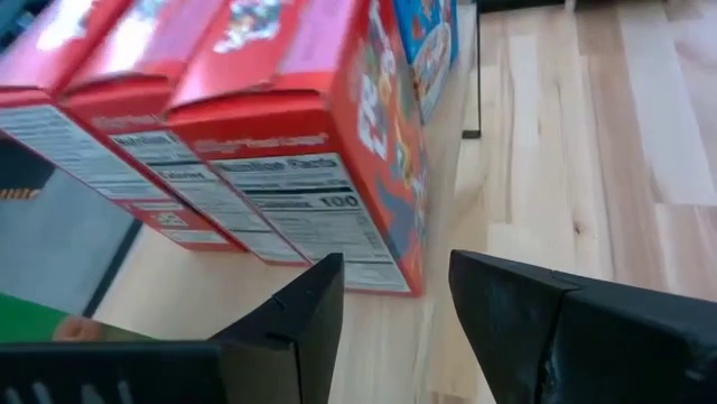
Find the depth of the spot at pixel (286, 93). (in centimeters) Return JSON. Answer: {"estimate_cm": 7.6}
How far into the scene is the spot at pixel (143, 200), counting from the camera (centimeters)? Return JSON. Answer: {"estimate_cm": 16.2}
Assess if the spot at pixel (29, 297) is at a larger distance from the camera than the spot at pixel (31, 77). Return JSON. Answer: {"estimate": true}
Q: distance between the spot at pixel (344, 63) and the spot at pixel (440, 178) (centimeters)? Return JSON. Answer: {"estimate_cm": 13.2}
